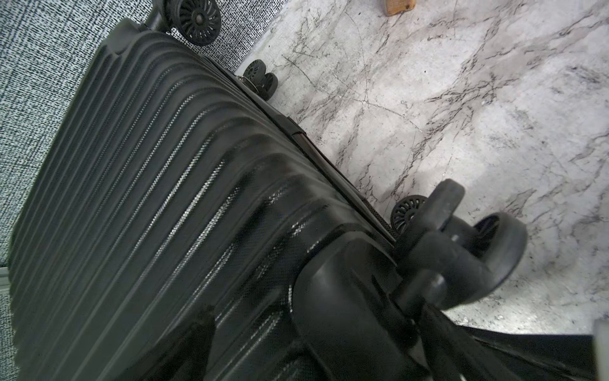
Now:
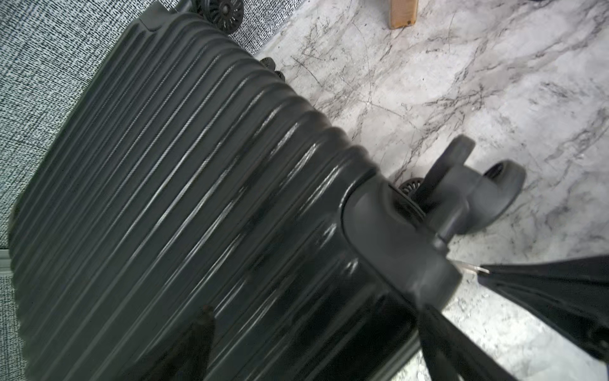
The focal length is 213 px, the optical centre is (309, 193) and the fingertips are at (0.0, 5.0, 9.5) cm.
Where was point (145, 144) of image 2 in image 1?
[113, 180]
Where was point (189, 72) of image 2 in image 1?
[149, 103]
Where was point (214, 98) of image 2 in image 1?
[171, 135]
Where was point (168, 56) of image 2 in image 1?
[130, 83]
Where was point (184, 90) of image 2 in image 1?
[144, 123]
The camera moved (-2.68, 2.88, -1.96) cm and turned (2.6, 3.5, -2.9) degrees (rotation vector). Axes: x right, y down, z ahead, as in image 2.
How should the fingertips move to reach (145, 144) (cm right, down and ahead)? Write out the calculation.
Same point in image 1: (113, 180)
Lens distortion: small
Without the rotation = (113, 180) rotated by (-2.6, -3.5, 2.9) degrees = (89, 178)
Disparity in x = 89 - 145 = -56 px
Pixels from centre = 89 - 309 = -220 px
Depth = (focal length · move right - pixels from centre · move ahead) / disparity = (213 · (-2.68) - (-220) · (-1.96)) / (-56) = (-570.84 - 431.2) / (-56) = -1002.04 / (-56) = 17.9 cm
Right of the camera ≈ -13.8 cm
Down from the camera ≈ -3.8 cm
Offset = (right, down, depth) - fingertips = (-13.8, -3.8, 17.9) - (0.0, 5.0, 9.5) = (-13.8, -8.8, 8.4) cm
Between the fingers? no
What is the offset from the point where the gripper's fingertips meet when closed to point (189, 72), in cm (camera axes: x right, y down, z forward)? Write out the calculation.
Same point in image 1: (149, 103)
Lens distortion: small
Without the rotation = (149, 103) rotated by (-2.6, -3.5, 2.9) degrees = (136, 102)
Disparity in x = 136 - 189 = -53 px
Pixels from centre = 136 - 309 = -173 px
Depth = (focal length · move right - pixels from centre · move ahead) / disparity = (213 · (-2.68) - (-173) · (-1.96)) / (-53) = (-570.84 - 339.08) / (-53) = -909.92 / (-53) = 17.2 cm
Right of the camera ≈ -9.7 cm
Down from the camera ≈ -9.2 cm
Offset = (right, down, depth) - fingertips = (-9.7, -9.2, 17.2) - (0.0, 5.0, 9.5) = (-9.7, -14.2, 7.7) cm
Between the fingers? no
